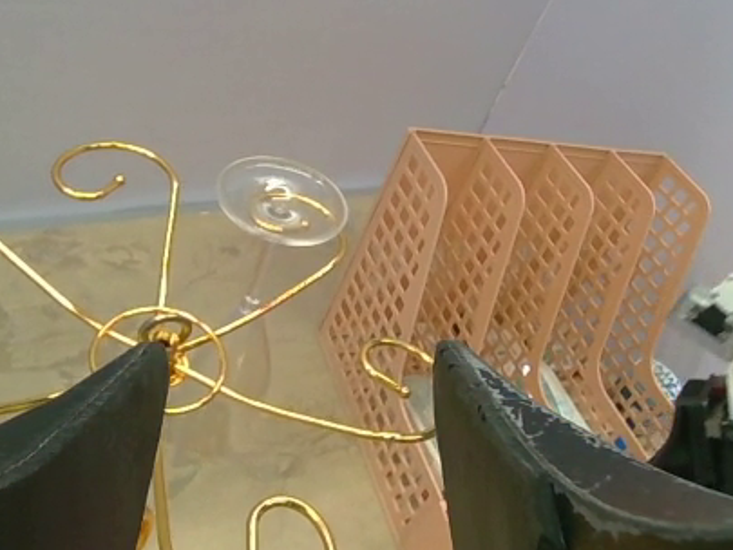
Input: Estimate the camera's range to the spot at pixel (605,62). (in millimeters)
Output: about 904 mm
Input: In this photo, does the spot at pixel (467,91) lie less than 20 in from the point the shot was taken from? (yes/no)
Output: no
